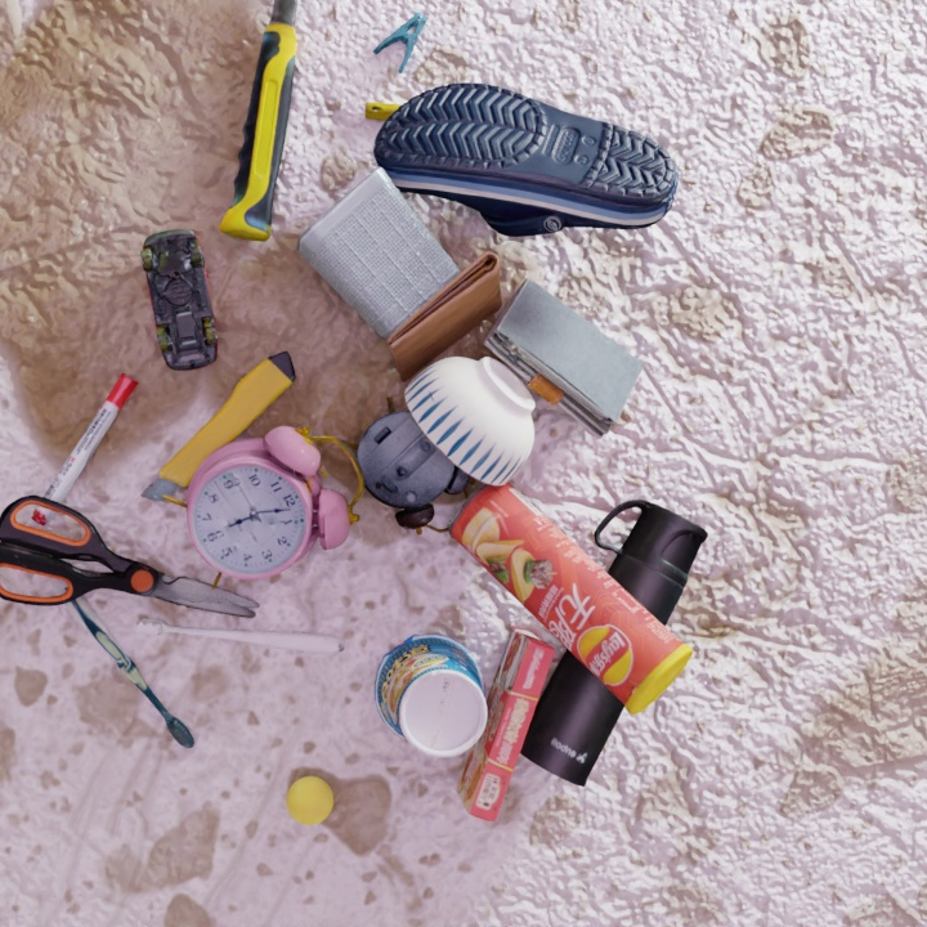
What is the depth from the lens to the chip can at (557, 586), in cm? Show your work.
Edge pixels: (472, 495), (667, 688)
Physical span across the view ≈ 22.5 cm
Span in pixels = √((667 - 472)² + (688 - 495)²) = 274 px
Focal length ≈ 1180 px
Depth = focal length × physical span / span in pixels = 1180 × 22.5 / 274 = 96.9 cm
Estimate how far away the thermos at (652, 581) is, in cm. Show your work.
Edge pixels: (662, 507), (547, 771)
Physical span across the view ≈ 24.9 cm
Span in pixels = √((662 - 547)² + (771 - 507)²) = 288 px
Depth = focal length × physical span / span in pixels = 1180 × 24.9 / 288 = 102.0 cm
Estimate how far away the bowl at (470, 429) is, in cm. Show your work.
Edge pixels: (428, 365), (525, 462)
Physical span across the view ≈ 11.3 cm
Span in pixels = √((525 - 428)² + (462 - 365)²) = 137 px
Depth = focal length × physical span / span in pixels = 1180 × 11.3 / 137 = 97.3 cm
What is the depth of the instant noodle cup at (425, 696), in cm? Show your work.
Edge pixels: (431, 634), (432, 756)
Physical span across the view ≈ 10.2 cm
Span in pixels = √((432 - 431)² + (756 - 634)²) = 122 px
Depth = focal length × physical span / span in pixels = 1180 × 10.2 / 122 = 98.7 cm
